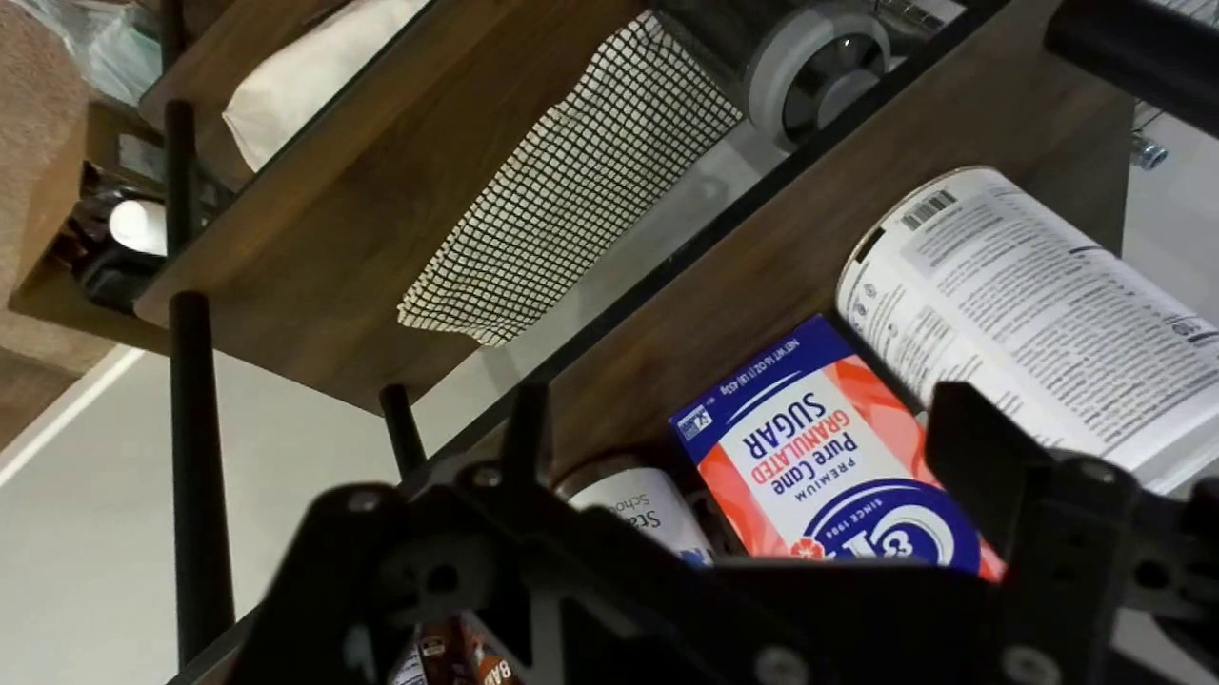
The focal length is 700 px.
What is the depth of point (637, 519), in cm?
33.8
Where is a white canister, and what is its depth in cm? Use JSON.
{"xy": [1028, 314], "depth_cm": 27.3}
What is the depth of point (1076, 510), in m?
0.100
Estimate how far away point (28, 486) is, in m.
1.438
